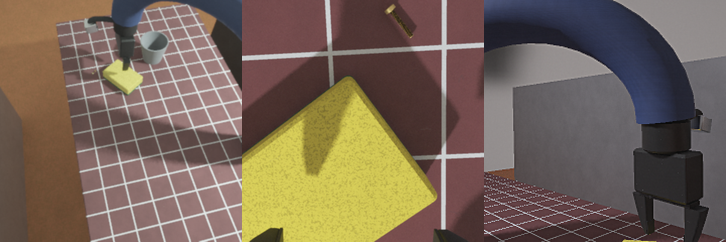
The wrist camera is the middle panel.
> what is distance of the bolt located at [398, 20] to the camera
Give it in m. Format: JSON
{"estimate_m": 0.191}
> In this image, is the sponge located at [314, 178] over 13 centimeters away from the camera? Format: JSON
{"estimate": true}
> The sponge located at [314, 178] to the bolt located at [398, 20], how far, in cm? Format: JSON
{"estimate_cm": 8.8}
